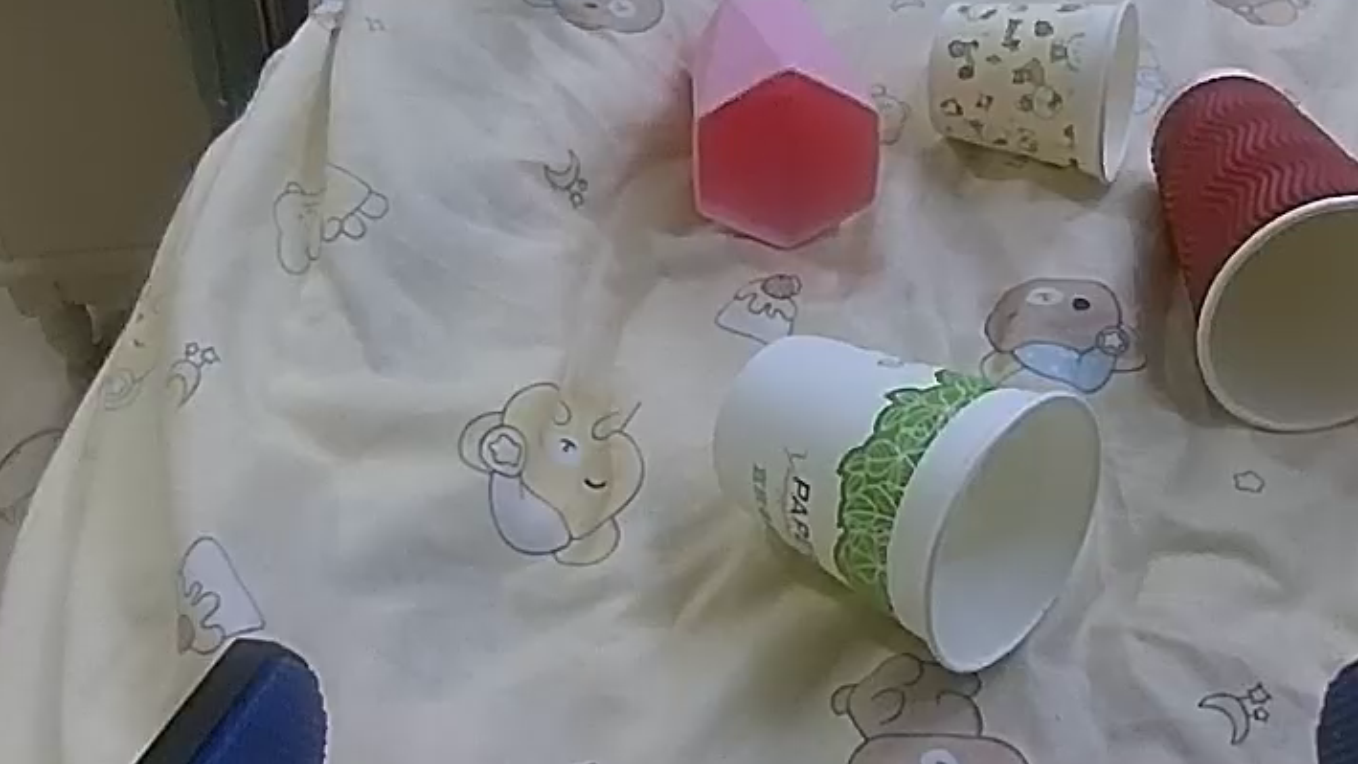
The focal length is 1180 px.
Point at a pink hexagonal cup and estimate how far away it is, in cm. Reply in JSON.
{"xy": [784, 123], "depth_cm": 38.3}
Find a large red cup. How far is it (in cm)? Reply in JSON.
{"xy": [1326, 288], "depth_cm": 33.6}
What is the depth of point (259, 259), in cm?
32.5
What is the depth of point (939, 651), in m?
0.264
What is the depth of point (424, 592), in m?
0.280
